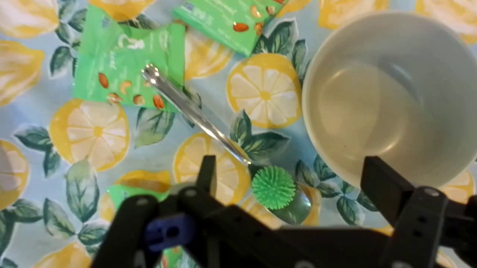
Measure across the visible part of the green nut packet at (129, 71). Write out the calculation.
True size ~ 7.6 cm
Edges: (125, 104), (136, 28)
Size in pixels = sqrt((136 - 125)**2 + (104 - 28)**2) = 77 px
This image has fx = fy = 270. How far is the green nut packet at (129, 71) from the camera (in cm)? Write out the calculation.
Distance = focal length * true size / size in pixels = 270 * 7.6 / 77 = 26.6 cm
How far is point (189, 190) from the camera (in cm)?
11.5
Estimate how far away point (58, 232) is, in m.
0.27
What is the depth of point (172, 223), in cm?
11.1
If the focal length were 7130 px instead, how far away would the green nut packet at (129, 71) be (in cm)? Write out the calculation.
Distance = focal length * true size / size in pixels = 7130 * 7.6 / 77 = 703.7 cm
